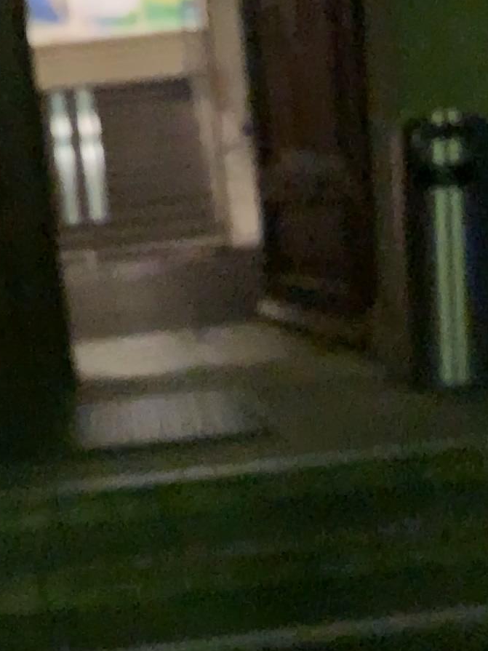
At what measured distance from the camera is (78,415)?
15.5 feet

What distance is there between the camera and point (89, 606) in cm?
353

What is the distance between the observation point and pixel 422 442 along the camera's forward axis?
4.20 m

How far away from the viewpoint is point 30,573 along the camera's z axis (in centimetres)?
362

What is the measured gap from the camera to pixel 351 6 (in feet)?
16.6

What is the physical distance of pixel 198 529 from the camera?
151 inches

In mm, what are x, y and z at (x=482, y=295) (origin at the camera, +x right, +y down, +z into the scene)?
(928, -114, 4674)

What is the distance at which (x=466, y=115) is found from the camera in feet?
16.1

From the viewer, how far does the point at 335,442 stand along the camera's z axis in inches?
168

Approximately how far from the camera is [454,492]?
3947 mm
